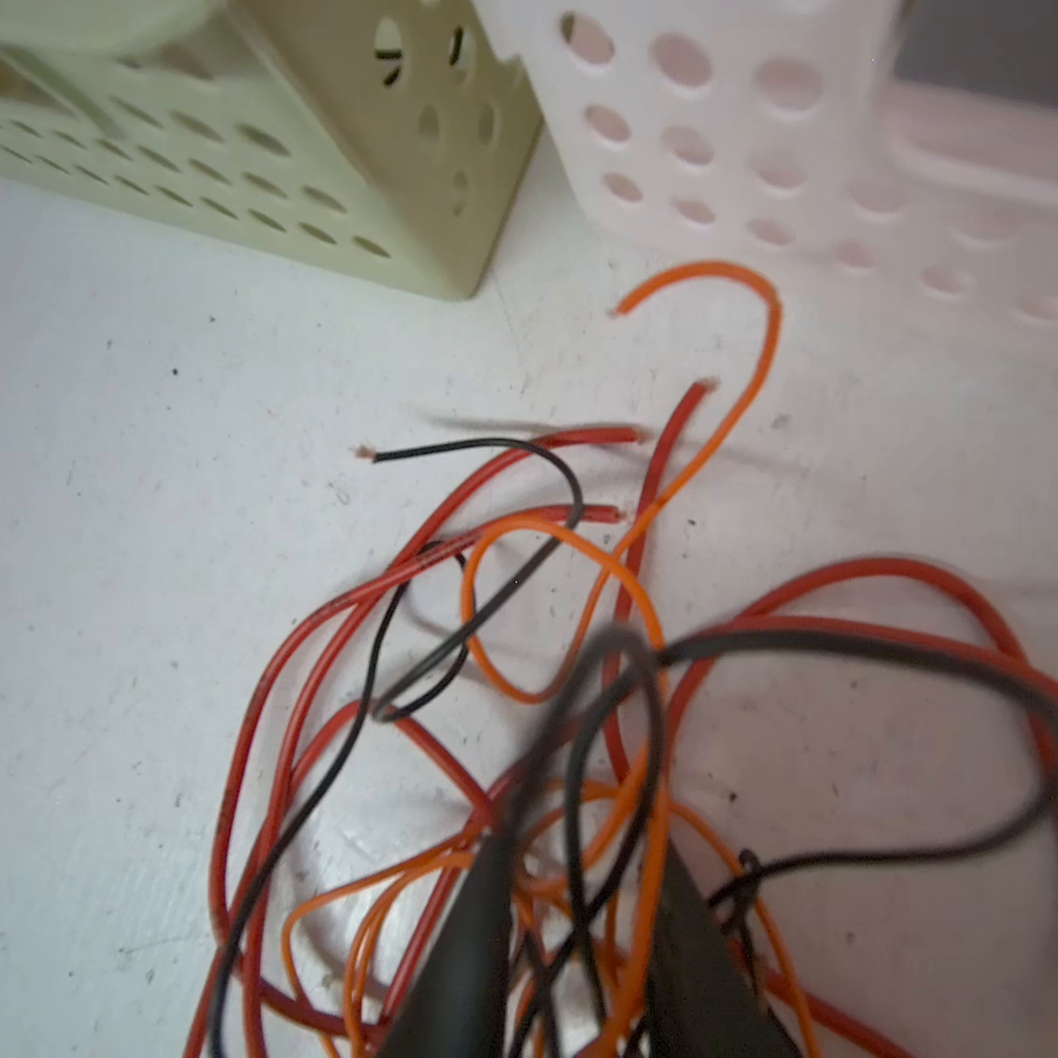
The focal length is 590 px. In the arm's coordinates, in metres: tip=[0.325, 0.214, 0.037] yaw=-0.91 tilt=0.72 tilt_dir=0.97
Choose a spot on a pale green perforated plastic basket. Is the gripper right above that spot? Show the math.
Pale green perforated plastic basket: at (325, 134)
Where the gripper would land: (583, 832)
Gap right in the image ≈ -0.025 m
Gap up in the image ≈ 0.101 m
Image right, in the arm's axes = (cos(yaw), sin(yaw)) = (cos(-0.91), sin(-0.91)) = (0.614, -0.790)
Image up, in the arm's axes = (-sin(yaw), cos(yaw)) = (0.790, 0.614)
Move = gap right · image right + gap up · image up = -0.025 · (0.614, -0.790) + 0.101 · (0.790, 0.614) = (0.064, 0.082) m
Target = tip + move = (0.325, 0.214) + (0.064, 0.082) = (0.389, 0.296) m
Length of the move = √(0.064² + 0.082²) = 0.104 m
Lined up (within 0.02 m)? 0.104 ≥ 0.02, so no
